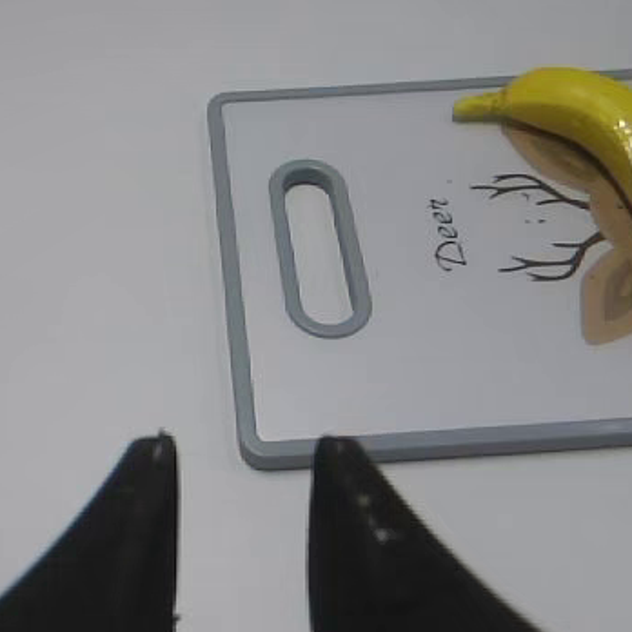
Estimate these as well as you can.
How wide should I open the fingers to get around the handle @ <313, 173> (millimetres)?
About 40 millimetres
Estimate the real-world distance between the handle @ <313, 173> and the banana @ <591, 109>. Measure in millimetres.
About 144 millimetres
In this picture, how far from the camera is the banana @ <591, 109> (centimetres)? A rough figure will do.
About 46 centimetres
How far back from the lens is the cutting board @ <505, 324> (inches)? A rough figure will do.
About 16 inches
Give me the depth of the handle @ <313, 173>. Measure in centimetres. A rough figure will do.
About 47 centimetres
